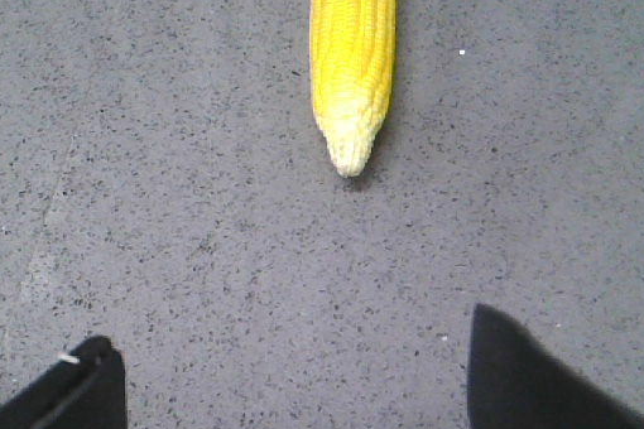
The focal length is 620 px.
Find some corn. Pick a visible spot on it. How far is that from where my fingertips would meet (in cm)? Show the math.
Where the fingertips would meet: at (304, 376), depth ≈ 11.7 cm
Corn: at (352, 5), depth ≈ 35.0 cm
Forward = object depth - fingertip depth = 35.0 - 11.7 = 23.3 cm
Right of the fingertips ≈ 3.3 cm
Down from the fingertips ≈ -14.4 cm
Straight-line distance = sqrt(forward^2 + right^2 + down^2) = sqrt(23.3^2 + 3.3^2 + (-14.4)^2) = 27.6 cm
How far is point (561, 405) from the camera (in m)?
0.084
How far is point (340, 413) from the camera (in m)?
0.264
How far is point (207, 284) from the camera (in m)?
0.299
